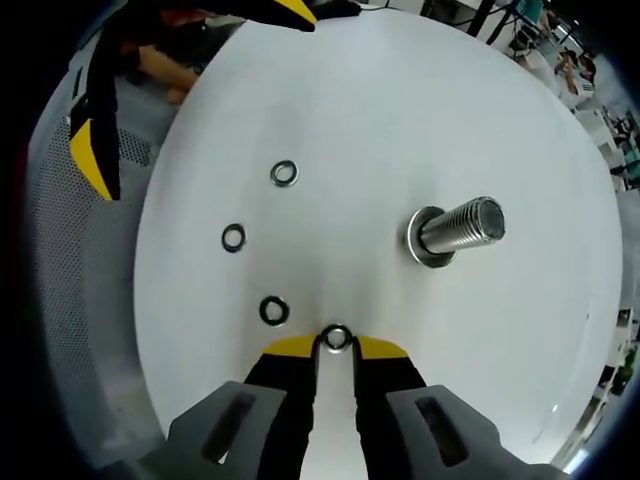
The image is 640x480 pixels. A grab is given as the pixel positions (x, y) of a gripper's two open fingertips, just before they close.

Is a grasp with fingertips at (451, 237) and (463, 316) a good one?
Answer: No

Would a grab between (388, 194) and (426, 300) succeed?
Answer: No

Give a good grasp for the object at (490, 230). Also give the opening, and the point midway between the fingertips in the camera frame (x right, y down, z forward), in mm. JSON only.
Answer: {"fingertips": [[436, 192], [458, 272]], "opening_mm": 41, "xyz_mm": [60, -6, 92]}

